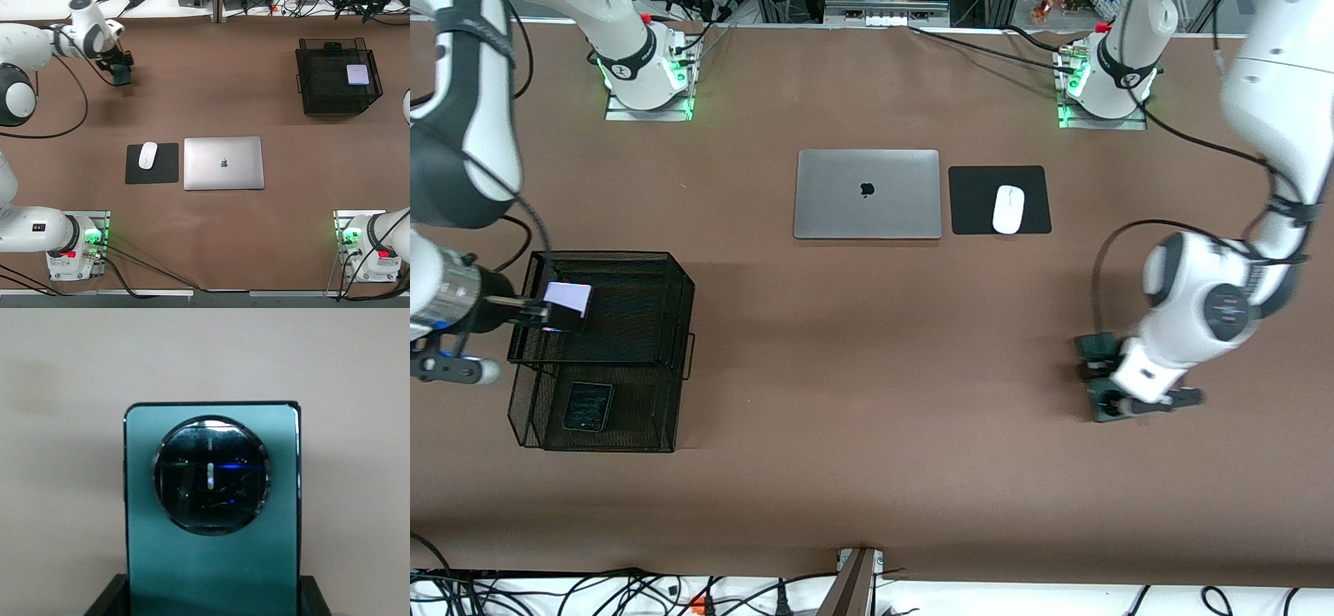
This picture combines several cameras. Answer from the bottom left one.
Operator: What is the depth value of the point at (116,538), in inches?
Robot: 8.5 inches.
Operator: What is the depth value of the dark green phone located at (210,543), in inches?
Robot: 5.2 inches.
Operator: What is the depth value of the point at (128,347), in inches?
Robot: 7.9 inches.
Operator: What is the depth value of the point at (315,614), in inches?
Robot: 4.6 inches.
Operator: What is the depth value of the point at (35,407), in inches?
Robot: 8.1 inches.
